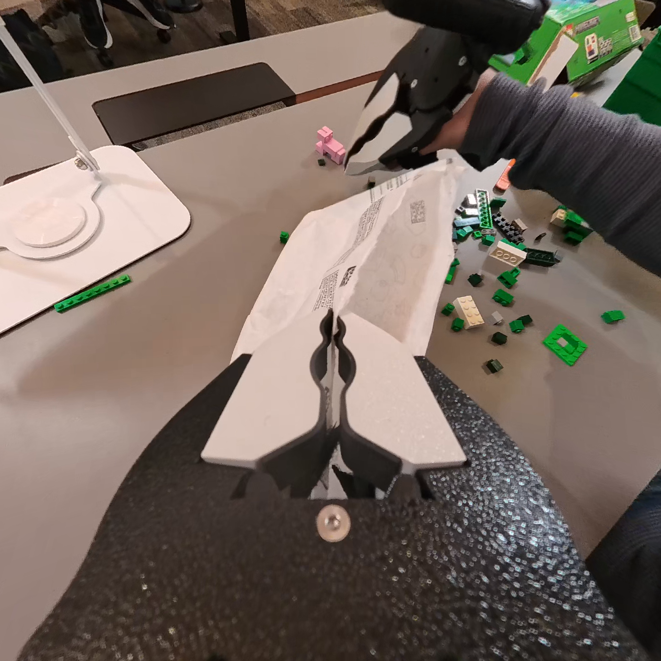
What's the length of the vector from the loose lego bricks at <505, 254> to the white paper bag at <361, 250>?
25 cm
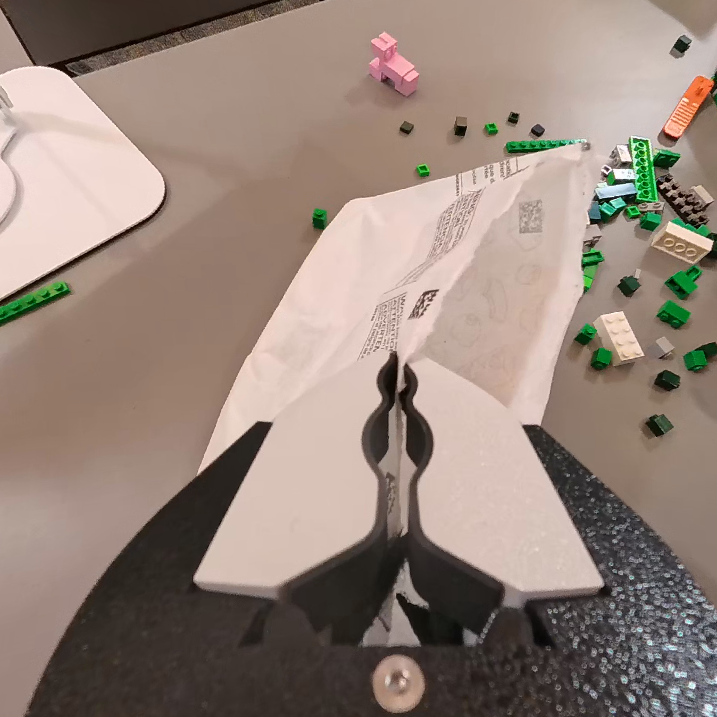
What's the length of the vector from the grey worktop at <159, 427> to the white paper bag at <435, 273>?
18 cm
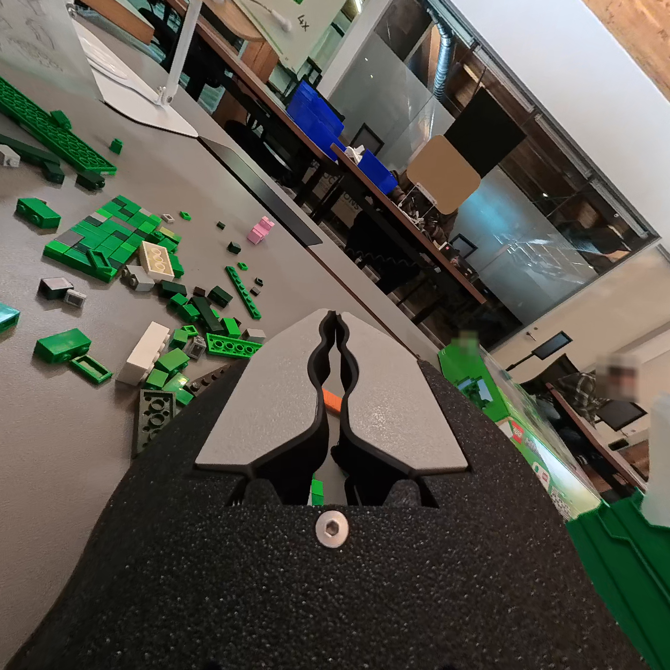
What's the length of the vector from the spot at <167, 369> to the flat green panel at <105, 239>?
11 cm
